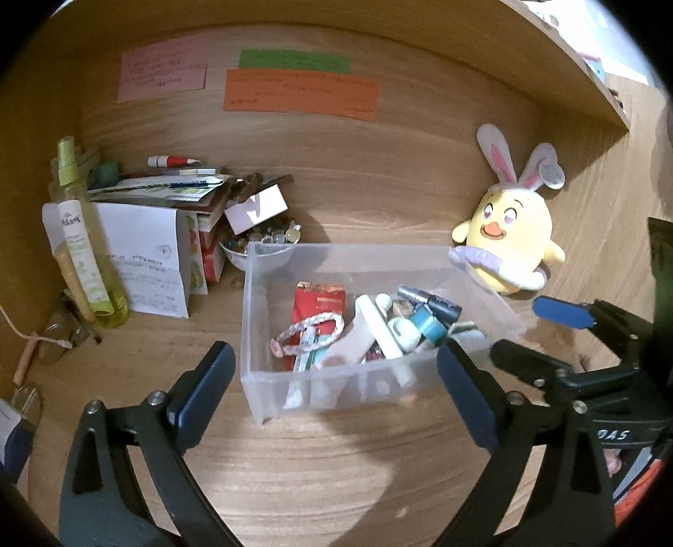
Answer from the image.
Q: Guess how far the spot at pixel (532, 227) is from the lens.
A: The depth is 29.4 cm.
Q: From where this photo was taken, how far away is the spot at pixel (247, 414)?
A: Approximately 18.5 cm.
Q: I want to know how far the spot at pixel (174, 286) is from the camera.
A: 23.4 cm or so.
Q: How much is the distance from the spot at pixel (259, 165) to the spot at pixel (276, 324)?
A: I get 21.5 cm.
Q: From where the camera stands, is the spot at pixel (276, 324) or the spot at pixel (259, 165) closer?
A: The spot at pixel (276, 324) is in front.
